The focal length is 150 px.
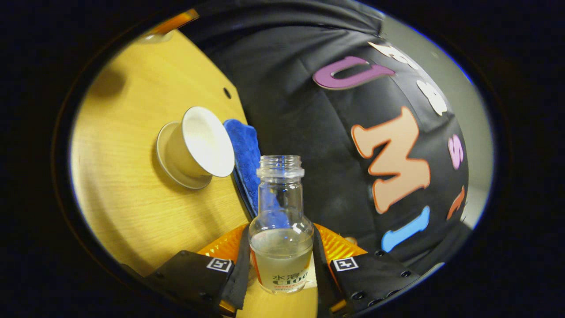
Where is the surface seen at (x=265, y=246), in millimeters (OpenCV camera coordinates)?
(-14, 77, 95)

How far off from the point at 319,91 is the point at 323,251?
1.739 ft

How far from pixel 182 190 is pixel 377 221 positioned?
1.954 feet

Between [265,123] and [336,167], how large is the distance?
1.031 ft

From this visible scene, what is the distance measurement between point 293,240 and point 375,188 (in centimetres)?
44.1

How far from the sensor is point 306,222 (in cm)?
11.1

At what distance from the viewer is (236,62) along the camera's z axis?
51.6 cm

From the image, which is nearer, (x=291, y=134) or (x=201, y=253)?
(x=201, y=253)

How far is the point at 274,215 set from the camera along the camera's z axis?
0.342ft

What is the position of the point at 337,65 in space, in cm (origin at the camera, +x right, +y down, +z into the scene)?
(21.3, -43.5, 39.5)

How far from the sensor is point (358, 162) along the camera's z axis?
1.395ft

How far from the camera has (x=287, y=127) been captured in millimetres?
491

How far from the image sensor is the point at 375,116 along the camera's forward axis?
15.86 inches

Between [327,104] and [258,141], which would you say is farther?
[258,141]

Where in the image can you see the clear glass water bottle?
(280,221)

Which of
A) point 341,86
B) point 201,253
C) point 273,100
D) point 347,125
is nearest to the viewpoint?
point 201,253

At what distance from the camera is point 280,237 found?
9.8 centimetres

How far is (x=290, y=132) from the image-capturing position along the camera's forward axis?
48.8 centimetres
